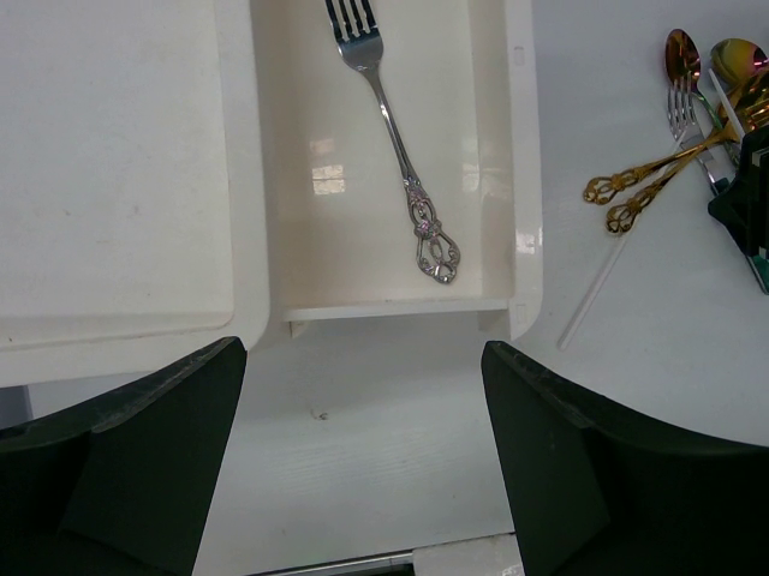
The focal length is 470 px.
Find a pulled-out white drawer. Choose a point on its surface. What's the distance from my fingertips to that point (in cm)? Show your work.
Where the fingertips would meet: pixel (362, 348), depth ~ 14.9 cm
Pulled-out white drawer: pixel (519, 180), depth ~ 22.1 cm
Ahead = object depth - fingertip depth = 22.1 - 14.9 = 7.2 cm
Right of the fingertips ~ 7.2 cm
Down from the fingertips ~ -7.1 cm
Distance = sqrt(ahead**2 + right**2 + down**2) = sqrt(7.2**2 + 7.2**2 + (-7.1)**2) = 12.4 cm
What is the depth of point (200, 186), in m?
0.208
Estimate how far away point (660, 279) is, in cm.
43.1
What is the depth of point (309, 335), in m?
0.447
